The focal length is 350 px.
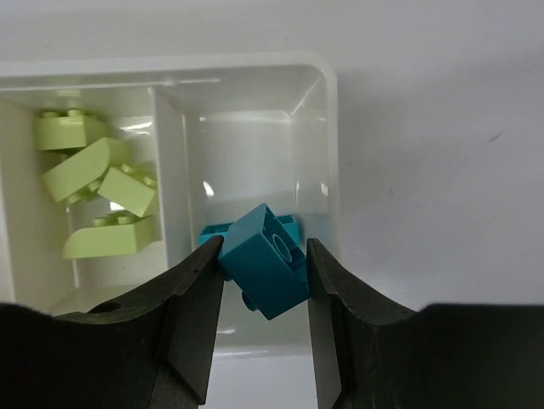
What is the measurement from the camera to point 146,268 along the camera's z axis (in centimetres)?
25.0

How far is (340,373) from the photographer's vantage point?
0.063m

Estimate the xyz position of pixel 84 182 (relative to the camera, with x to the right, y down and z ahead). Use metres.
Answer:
(-0.113, -0.013, 0.209)

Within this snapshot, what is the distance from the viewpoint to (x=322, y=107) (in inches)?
6.71

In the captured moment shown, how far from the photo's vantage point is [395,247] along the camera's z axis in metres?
0.254

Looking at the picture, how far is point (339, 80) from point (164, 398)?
0.221 m

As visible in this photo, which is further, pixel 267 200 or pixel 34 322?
pixel 267 200

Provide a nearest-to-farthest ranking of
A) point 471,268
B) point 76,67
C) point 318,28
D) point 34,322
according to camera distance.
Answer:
point 34,322 < point 76,67 < point 318,28 < point 471,268

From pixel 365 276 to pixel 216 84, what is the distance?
17.1 centimetres

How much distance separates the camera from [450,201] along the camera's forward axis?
0.251 meters

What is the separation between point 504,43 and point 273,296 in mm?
247

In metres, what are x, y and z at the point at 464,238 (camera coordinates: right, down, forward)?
(0.143, 0.025, 0.254)

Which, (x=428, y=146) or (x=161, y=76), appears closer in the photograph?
(x=161, y=76)

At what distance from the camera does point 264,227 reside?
0.447 feet

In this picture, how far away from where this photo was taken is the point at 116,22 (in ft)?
0.770

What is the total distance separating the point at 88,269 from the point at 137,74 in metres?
0.155

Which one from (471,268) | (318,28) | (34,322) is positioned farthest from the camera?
(471,268)

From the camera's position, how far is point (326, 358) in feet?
0.261

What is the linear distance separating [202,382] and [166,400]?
1.15 inches

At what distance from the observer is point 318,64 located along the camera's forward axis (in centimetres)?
15.2

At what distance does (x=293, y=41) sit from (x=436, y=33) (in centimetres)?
10.1

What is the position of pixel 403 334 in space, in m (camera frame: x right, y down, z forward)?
(0.015, 0.015, 0.040)
